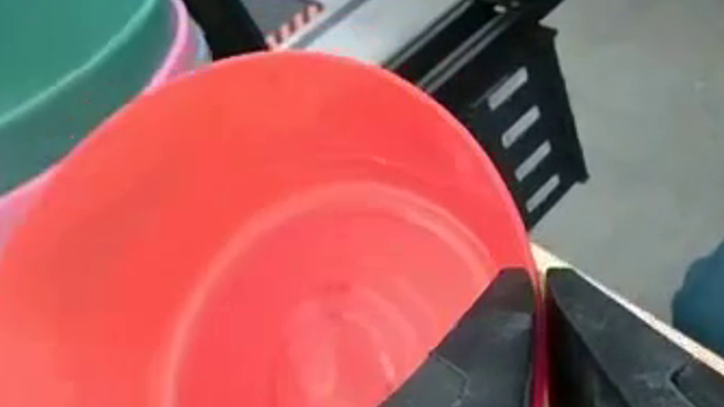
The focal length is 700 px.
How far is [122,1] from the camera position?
0.304 metres

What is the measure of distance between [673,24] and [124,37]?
1.642m

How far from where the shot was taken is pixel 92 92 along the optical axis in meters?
0.233

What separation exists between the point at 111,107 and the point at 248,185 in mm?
96

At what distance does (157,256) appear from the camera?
167 millimetres

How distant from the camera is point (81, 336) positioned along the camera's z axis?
0.164 m

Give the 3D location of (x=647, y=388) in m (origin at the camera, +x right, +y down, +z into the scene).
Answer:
(0.028, 0.018, 0.065)

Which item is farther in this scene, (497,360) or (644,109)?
(644,109)

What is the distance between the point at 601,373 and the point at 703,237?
1276mm

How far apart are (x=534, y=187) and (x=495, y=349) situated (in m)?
0.559

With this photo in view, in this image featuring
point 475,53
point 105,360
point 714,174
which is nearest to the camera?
point 105,360

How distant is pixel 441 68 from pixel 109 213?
1.376 feet

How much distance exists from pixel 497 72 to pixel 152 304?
16.98 inches

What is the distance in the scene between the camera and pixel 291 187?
16.3 centimetres

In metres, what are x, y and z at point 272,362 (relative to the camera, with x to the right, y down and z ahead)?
(-0.020, 0.037, 0.167)

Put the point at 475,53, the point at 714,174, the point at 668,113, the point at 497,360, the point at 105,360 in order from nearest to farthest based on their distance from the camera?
the point at 497,360, the point at 105,360, the point at 475,53, the point at 714,174, the point at 668,113

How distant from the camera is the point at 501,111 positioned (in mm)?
566

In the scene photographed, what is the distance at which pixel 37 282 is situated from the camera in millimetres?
159

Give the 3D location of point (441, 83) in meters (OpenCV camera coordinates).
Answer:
(0.061, -0.092, 0.531)

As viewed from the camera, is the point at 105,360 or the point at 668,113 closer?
the point at 105,360

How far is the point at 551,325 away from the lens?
0.308 feet

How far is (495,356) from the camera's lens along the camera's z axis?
75 millimetres

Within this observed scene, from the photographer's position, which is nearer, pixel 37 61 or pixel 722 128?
pixel 37 61
